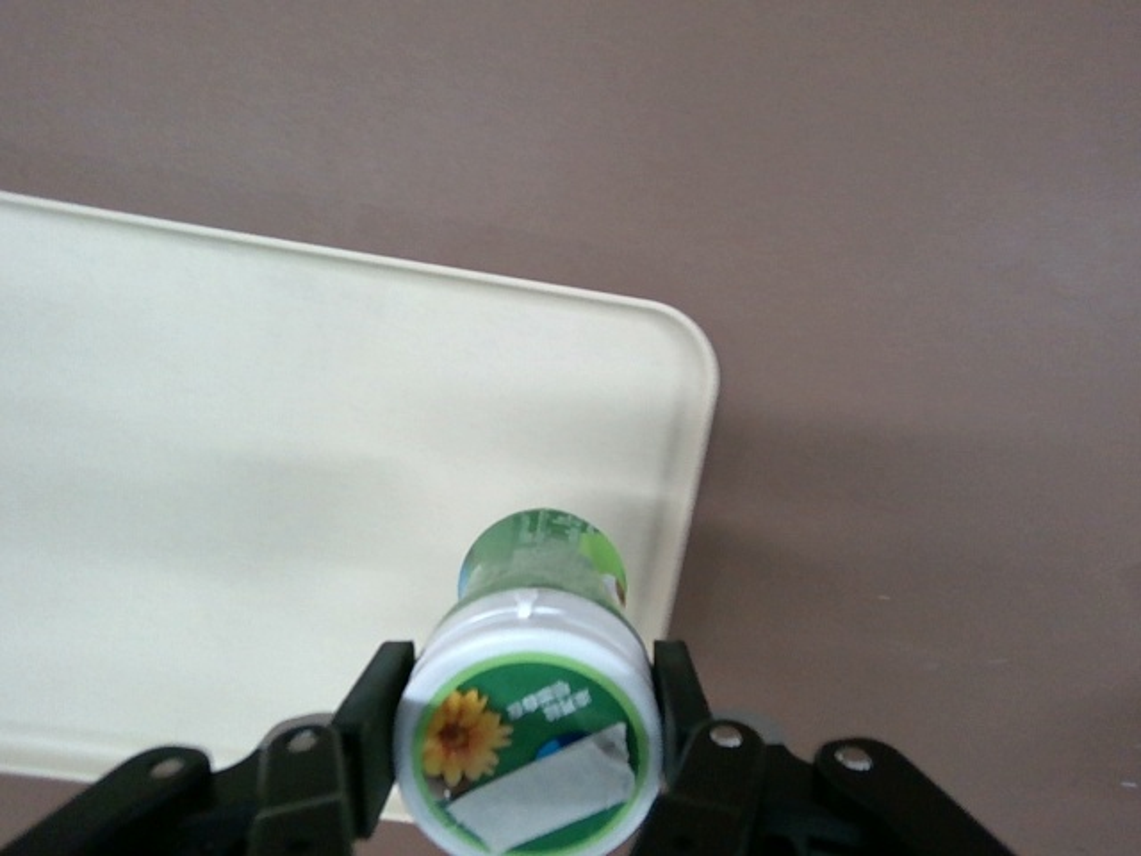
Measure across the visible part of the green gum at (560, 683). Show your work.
Physical span ≈ 4.7 cm
Endpoints: (409, 683), (651, 683)
Span in the image = 651 − 409 = 242 px
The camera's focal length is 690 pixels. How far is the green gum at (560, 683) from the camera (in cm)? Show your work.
Distance from the camera = focal length × physical span ÷ span in the image = 690 × 4.7 ÷ 242 = 13.4 cm
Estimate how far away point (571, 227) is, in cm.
29.2
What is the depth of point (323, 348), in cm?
29.9
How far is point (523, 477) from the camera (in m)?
0.31
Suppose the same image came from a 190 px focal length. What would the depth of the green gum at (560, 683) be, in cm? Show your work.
Distance from the camera = focal length × physical span ÷ span in the image = 190 × 4.7 ÷ 242 = 3.7 cm
